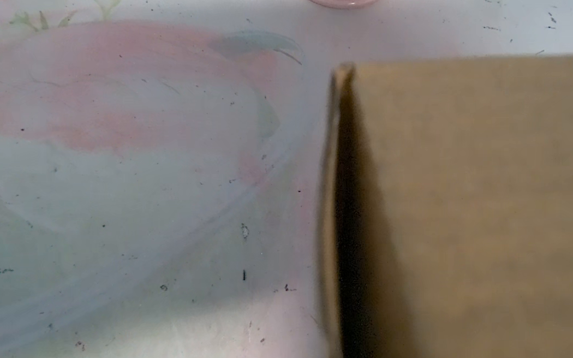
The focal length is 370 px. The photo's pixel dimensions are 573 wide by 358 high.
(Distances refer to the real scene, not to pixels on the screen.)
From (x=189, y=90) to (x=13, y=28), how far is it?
9.8cm

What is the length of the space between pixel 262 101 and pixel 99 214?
0.341ft

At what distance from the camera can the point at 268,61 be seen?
0.236 m

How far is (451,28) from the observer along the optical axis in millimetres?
253

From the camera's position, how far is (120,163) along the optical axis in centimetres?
21.3

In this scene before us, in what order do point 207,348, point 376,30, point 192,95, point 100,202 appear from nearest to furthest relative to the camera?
point 207,348, point 100,202, point 192,95, point 376,30

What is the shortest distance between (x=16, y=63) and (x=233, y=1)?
12.3 cm

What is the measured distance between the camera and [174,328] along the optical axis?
18.9 centimetres

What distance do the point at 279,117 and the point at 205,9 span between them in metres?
0.080

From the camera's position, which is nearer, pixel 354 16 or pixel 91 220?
pixel 91 220

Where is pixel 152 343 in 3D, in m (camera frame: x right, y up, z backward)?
(-0.064, -0.076, -0.186)

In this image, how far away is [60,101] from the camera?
0.222m

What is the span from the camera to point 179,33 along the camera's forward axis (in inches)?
9.39

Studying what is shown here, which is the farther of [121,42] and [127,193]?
[121,42]

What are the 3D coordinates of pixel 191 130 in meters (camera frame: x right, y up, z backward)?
(-0.052, 0.024, -0.221)

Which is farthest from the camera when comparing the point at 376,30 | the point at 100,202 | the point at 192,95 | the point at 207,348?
the point at 376,30

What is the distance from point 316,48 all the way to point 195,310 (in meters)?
0.163

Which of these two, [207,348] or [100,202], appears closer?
[207,348]

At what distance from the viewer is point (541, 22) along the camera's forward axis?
26.2 centimetres

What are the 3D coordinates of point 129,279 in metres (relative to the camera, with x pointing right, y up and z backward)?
(-0.077, -0.048, -0.195)

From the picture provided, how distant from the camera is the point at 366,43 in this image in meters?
0.245

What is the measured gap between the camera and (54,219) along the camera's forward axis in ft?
0.666

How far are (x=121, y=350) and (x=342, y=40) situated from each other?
0.679 feet
